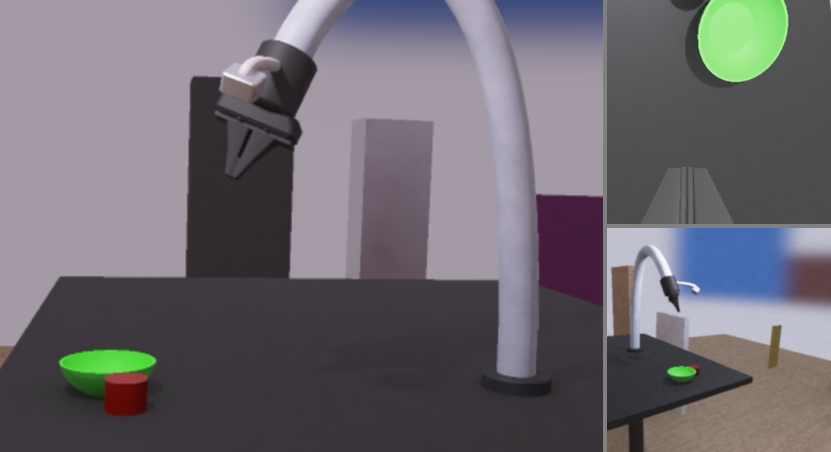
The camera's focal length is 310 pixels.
### nearer the camera? pixel x=769, y=127 or pixel x=650, y=110
Reply in plain English.
Looking at pixel x=769, y=127 and pixel x=650, y=110, what sits nearer the lens is pixel x=650, y=110.

### nearer the camera? pixel x=616, y=35 or the bowl at x=742, y=30
Reply in plain English.
Looking at pixel x=616, y=35 and the bowl at x=742, y=30, what sits nearer the lens is pixel x=616, y=35.

### Less than 60cm between the lens and pixel x=637, y=39? (yes/no)
yes

### Give me the range from the camera to pixel x=614, y=70. [centimetres] Reply in plain English.
The camera is separated from pixel x=614, y=70 by 35.1cm.

### Depth of pixel x=627, y=62 from the viewer (centimetres)? Reply in plain English.
Pixel x=627, y=62 is at a depth of 35.4cm.

